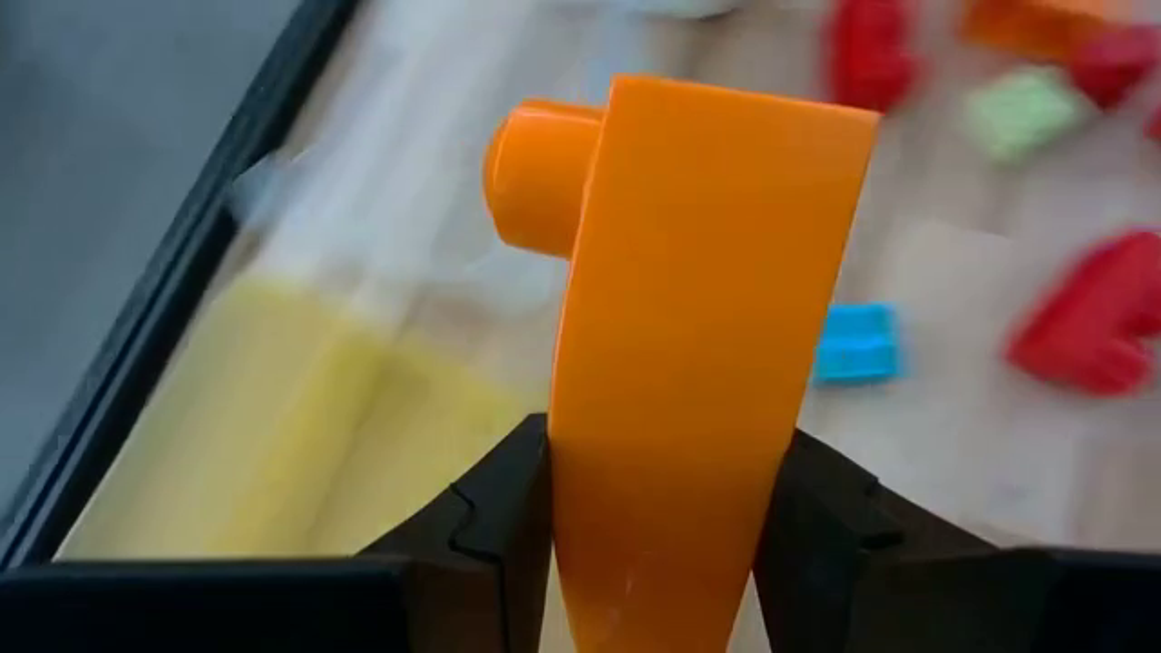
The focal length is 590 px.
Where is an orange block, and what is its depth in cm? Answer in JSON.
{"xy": [712, 196], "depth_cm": 7.9}
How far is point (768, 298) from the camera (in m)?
0.080
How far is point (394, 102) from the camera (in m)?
0.364
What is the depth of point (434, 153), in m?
0.348
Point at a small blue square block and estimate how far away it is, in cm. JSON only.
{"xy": [857, 354], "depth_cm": 24.7}
